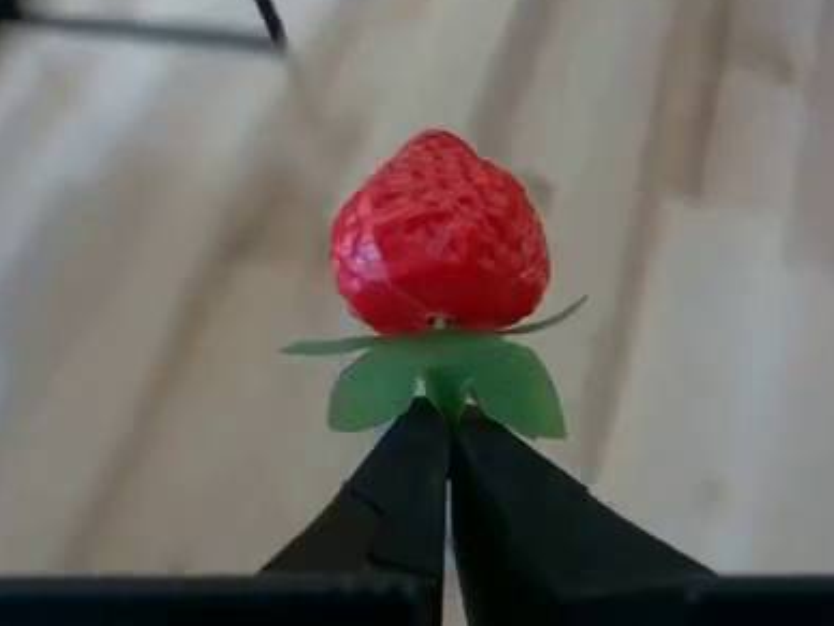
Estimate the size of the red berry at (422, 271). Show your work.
Actual span ≈ 3.0 cm
Edge pixels: (371, 324), (515, 179)
Span in pixels = sqrt((515 - 371)^2 + (324 - 179)^2) = 204 px
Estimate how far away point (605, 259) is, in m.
0.264
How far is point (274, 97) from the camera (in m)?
0.347
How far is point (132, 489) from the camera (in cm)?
26.1
